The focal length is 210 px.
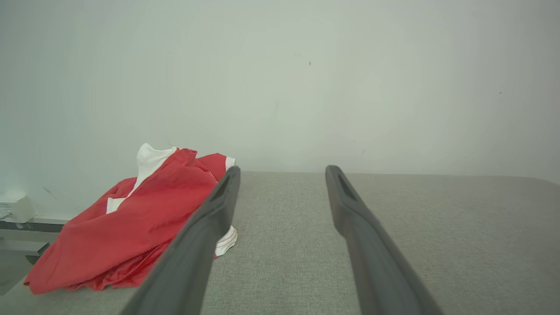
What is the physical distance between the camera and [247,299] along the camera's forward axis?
8.63 inches

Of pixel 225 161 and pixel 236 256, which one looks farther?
pixel 225 161

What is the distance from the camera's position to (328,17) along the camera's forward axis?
1.660 feet

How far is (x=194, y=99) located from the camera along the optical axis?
568mm

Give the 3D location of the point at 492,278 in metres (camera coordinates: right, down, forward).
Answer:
(0.253, 0.135, 0.238)

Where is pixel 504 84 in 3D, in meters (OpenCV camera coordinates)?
(0.633, -0.234, 0.567)

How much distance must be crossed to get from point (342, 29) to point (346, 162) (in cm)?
35.6

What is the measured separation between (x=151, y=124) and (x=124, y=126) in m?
0.08

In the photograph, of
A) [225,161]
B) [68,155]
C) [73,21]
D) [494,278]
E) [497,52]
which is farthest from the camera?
[68,155]

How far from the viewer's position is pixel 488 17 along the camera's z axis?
19.96 inches

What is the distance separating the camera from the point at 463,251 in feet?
0.90

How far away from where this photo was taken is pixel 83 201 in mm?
676

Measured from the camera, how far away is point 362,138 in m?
0.62

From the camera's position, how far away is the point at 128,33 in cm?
50.4

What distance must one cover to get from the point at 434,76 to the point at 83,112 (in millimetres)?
975

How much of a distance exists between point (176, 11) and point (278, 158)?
1.477ft

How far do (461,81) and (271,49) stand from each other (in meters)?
0.53

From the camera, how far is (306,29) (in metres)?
0.52

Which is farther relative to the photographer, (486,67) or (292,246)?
(486,67)

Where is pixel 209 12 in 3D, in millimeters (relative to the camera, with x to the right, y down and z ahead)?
(-172, -372, 496)

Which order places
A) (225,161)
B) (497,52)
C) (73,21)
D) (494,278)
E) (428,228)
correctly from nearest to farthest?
(494,278) → (428,228) → (225,161) → (73,21) → (497,52)

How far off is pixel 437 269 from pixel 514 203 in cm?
29.3

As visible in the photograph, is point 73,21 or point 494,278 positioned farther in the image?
point 73,21
